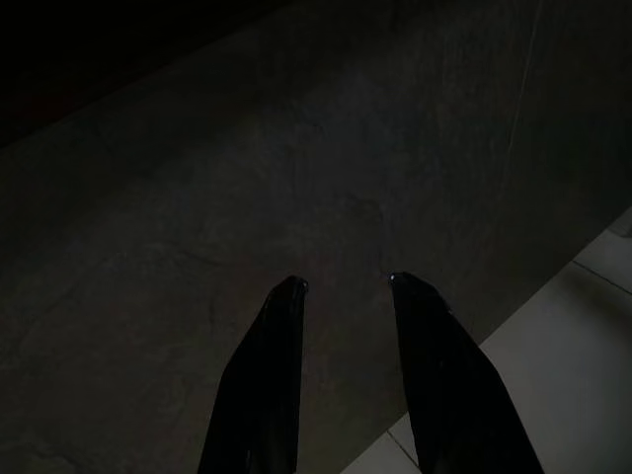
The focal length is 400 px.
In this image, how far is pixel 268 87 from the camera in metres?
0.194

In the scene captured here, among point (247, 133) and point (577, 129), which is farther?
point (577, 129)

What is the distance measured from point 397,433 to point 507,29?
0.729 metres

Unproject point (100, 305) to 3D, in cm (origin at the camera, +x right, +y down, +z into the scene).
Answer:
(-11.2, 3.6, 20.7)

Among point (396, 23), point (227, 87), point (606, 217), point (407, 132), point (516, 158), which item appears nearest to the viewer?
point (227, 87)

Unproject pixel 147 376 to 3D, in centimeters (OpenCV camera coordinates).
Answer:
(-10.9, 9.1, 25.7)

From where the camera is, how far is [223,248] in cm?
23.5

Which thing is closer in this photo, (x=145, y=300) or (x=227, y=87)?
(x=227, y=87)

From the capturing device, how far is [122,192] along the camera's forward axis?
0.181 meters

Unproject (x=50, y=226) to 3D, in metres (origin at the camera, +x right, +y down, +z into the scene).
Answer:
(-0.114, -0.004, 0.171)

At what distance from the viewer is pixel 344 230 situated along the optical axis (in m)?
0.295

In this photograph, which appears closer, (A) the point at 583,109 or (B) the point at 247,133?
(B) the point at 247,133

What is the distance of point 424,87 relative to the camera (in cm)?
25.9

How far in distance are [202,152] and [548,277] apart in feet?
2.843

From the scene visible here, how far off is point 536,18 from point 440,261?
0.234m

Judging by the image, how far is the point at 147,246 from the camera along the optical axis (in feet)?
0.670

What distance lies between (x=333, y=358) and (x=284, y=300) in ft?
1.094

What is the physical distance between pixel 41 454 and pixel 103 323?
0.337 ft

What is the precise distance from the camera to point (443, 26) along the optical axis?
23.9 centimetres

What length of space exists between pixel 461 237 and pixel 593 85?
0.692ft

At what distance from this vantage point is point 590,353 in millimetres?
806

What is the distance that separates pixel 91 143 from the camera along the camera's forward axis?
6.39 inches

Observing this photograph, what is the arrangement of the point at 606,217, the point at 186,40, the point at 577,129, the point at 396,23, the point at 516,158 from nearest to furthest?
the point at 186,40
the point at 396,23
the point at 516,158
the point at 577,129
the point at 606,217
